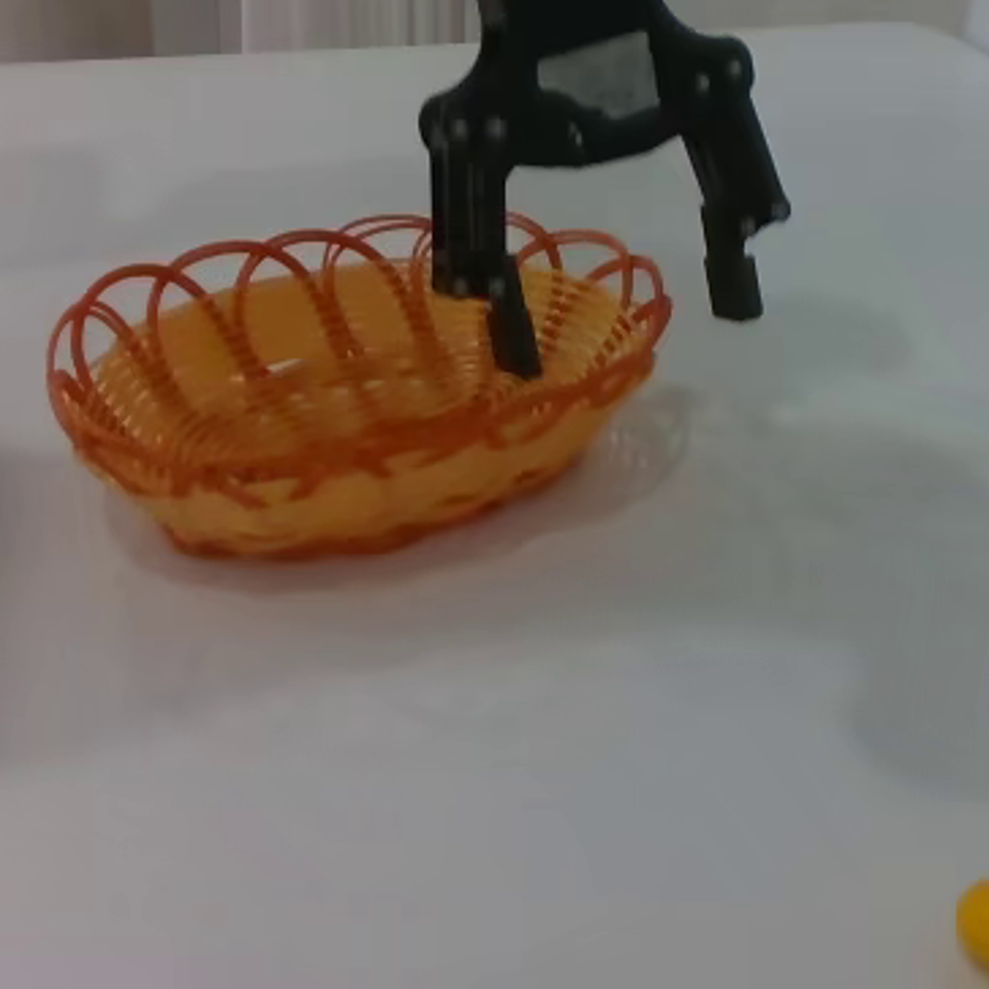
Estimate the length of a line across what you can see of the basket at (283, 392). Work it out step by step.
Actual span ≈ 16.1 cm
Opposite edges: (68, 436), (657, 338)
Span in the image = √((657 - 68)² + (436 - 338)²) = 597 px
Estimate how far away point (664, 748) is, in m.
0.370
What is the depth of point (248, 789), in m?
0.356
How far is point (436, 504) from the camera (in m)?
0.433
